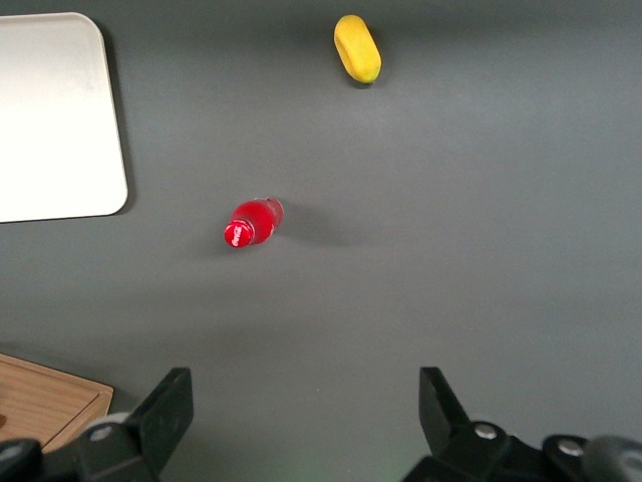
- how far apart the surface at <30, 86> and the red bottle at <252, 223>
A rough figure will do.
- I get 0.39 m.
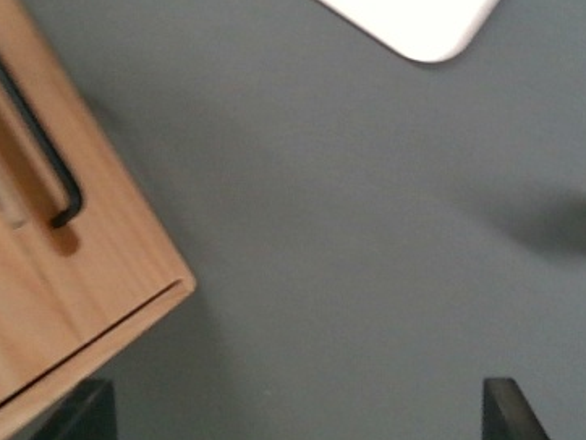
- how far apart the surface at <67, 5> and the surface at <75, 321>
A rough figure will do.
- I get 0.29 m.
